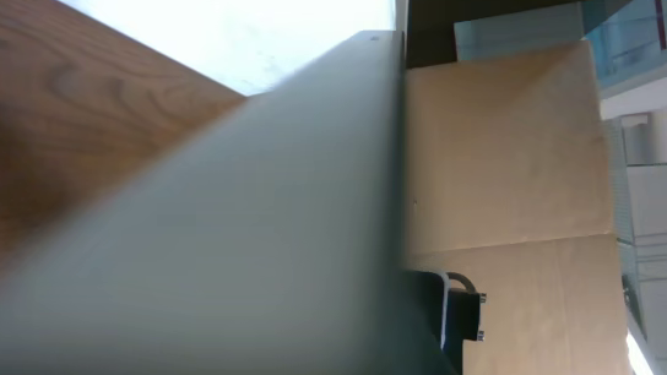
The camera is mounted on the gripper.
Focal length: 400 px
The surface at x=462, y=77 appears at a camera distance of 84.5 cm.
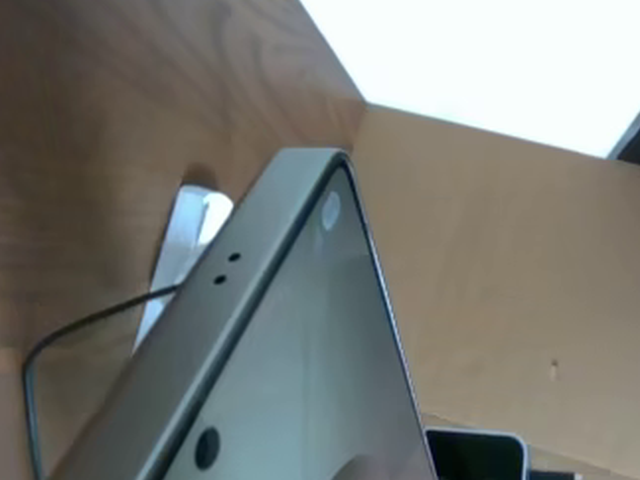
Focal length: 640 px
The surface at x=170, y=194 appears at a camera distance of 53.2 cm.
